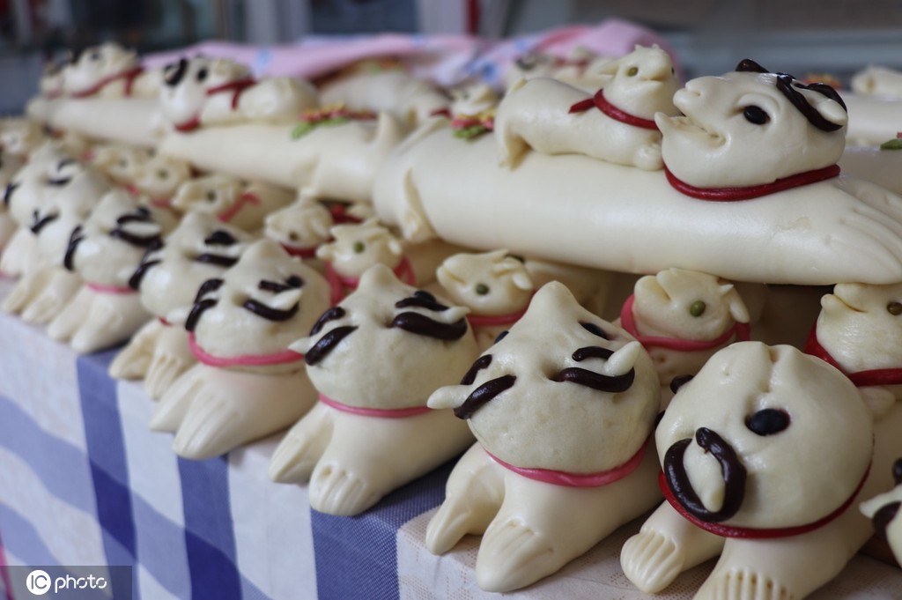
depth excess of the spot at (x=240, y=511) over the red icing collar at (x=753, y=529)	170 mm.
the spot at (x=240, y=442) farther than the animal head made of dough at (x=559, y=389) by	137 mm.
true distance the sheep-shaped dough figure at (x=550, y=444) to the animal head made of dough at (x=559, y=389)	23 mm.
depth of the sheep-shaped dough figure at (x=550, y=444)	534 mm.
